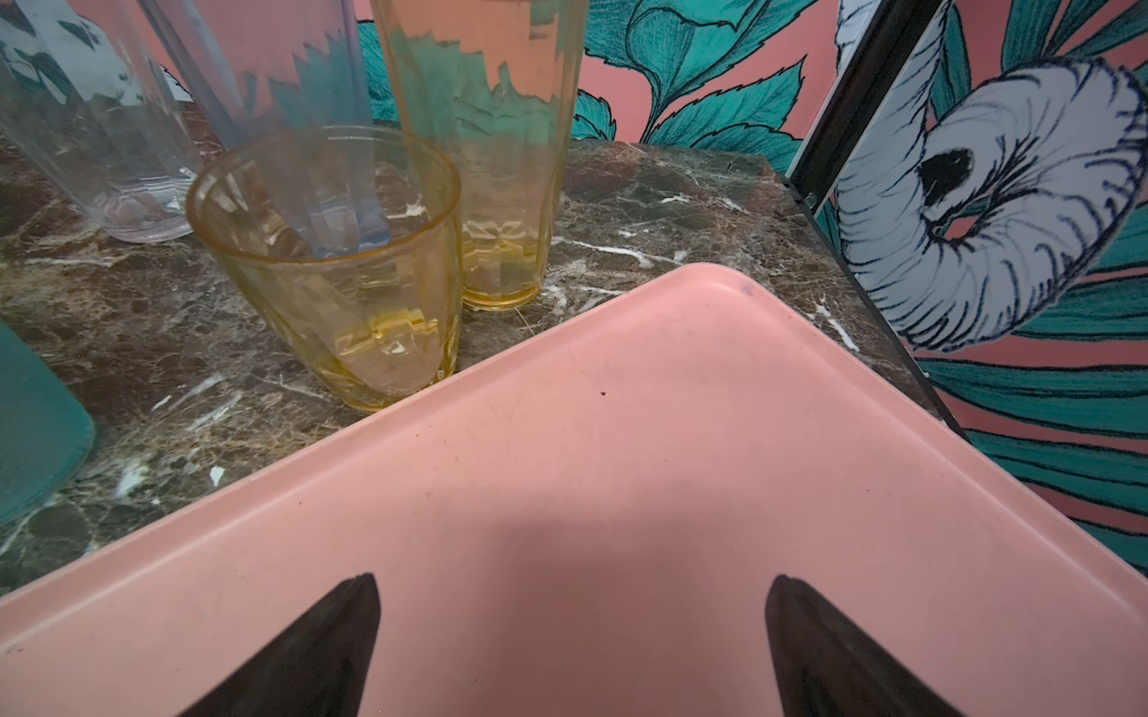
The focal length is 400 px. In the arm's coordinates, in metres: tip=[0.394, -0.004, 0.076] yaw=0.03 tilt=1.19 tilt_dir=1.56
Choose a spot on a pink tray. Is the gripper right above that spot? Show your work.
Pink tray: pixel (576, 509)
Spot straight below the gripper: (546, 650)
Gap right in the picture ≈ 0.011 m
Gap up in the picture ≈ 0.048 m
Picture right, in the arm's axes = (cos(yaw), sin(yaw)) = (cos(0.03), sin(0.03)) = (1.000, 0.030)
Picture up, in the arm's axes = (-sin(yaw), cos(yaw)) = (-0.030, 1.000)
Move = gap right × picture right + gap up × picture up = 0.011 × (1.000, 0.030) + 0.048 × (-0.030, 1.000) = (0.010, 0.048) m
New position = tip + move = (0.394, -0.004) + (0.010, 0.048) = (0.404, 0.044) m
Length of the move = √(0.010² + 0.048²) = 0.049 m
Lined up (within 0.02 m)? 0.049 ≥ 0.02, so no
